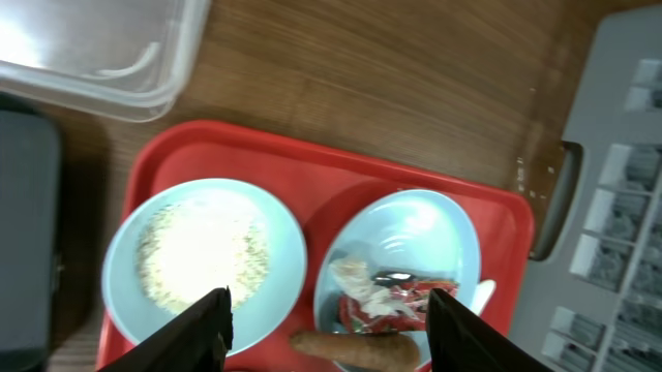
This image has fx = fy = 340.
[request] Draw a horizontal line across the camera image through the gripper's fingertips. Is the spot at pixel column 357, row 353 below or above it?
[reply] Below.
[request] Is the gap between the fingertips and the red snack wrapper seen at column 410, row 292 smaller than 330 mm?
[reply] yes
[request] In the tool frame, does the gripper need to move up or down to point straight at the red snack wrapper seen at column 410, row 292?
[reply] Down.
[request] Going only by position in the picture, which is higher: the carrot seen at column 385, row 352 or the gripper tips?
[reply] The gripper tips.
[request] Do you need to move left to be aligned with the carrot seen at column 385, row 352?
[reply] no
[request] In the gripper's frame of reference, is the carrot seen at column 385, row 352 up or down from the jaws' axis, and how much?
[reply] Down: 7.2 in.
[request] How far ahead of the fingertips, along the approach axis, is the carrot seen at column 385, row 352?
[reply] Roughly 4.9 in.
